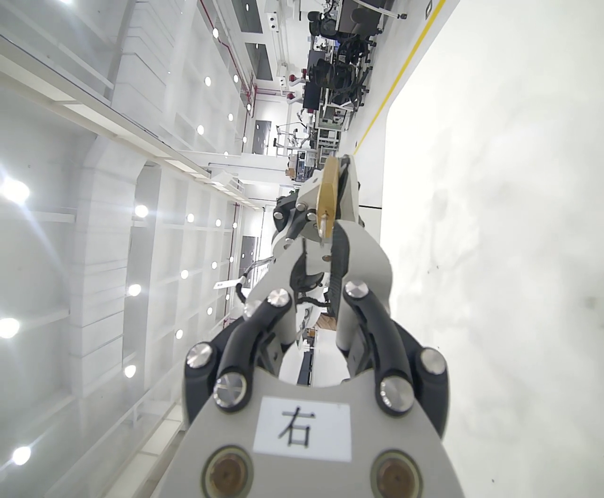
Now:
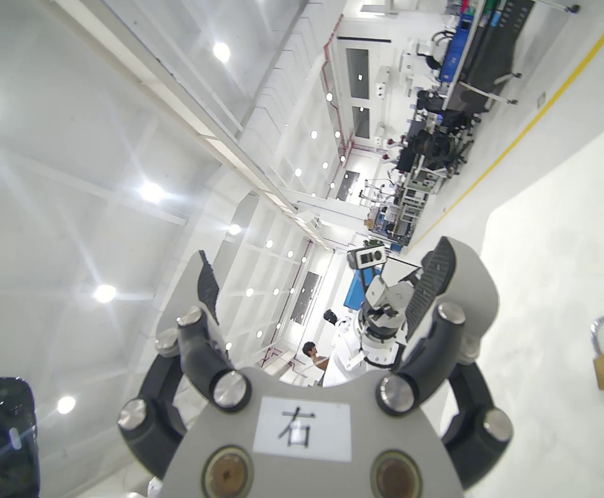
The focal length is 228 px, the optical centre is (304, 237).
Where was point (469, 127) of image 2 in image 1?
[366, 53]
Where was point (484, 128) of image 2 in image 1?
[380, 51]
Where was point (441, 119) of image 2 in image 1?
[338, 46]
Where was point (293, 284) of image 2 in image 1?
[231, 252]
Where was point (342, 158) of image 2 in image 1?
[248, 107]
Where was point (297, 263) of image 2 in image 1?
[229, 230]
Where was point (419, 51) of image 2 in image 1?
out of view
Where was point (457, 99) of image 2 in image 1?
[349, 19]
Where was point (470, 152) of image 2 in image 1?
[370, 80]
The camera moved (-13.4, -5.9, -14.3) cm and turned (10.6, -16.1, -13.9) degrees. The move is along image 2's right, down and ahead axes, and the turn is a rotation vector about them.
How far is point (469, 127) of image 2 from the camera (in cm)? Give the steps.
Same point in image 1: (366, 53)
Lens distortion: too large to triangulate
Depth by eye ≈ 374.1 cm
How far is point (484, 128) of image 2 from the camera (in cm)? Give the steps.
Same point in image 1: (380, 51)
Lens distortion: too large to triangulate
Depth by eye ≈ 315.6 cm
